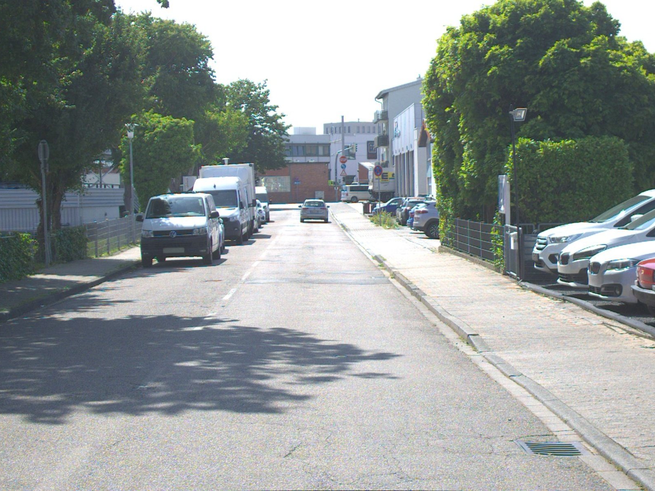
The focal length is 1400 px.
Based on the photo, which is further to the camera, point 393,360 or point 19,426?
point 393,360

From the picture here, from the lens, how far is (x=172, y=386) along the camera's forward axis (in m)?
12.5

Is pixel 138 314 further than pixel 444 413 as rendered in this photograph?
Yes

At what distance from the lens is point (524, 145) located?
28975 millimetres

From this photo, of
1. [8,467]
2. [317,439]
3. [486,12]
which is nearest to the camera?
[8,467]

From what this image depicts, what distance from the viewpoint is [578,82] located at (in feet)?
98.0

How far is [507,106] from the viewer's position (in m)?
32.3

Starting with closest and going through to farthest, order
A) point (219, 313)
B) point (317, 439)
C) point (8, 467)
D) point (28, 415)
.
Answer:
point (8, 467), point (317, 439), point (28, 415), point (219, 313)

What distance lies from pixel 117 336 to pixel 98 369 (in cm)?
355

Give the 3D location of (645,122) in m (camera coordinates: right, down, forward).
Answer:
(6.96, -2.66, 30.61)

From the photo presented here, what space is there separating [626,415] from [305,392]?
9.52ft

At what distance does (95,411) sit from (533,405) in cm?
353

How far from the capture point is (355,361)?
48.0ft

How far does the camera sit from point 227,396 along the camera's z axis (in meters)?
11.8

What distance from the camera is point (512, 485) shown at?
8.20m

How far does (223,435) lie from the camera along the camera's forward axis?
32.4ft

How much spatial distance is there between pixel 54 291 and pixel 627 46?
14.7 meters

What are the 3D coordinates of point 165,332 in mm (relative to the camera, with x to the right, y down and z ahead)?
(-2104, 1114, 18203)

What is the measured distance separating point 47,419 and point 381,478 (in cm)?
346

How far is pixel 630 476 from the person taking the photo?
27.8 feet

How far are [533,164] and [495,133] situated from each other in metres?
2.81

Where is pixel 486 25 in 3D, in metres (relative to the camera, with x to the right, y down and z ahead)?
(3.62, -4.99, 31.94)

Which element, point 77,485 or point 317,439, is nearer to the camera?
point 77,485
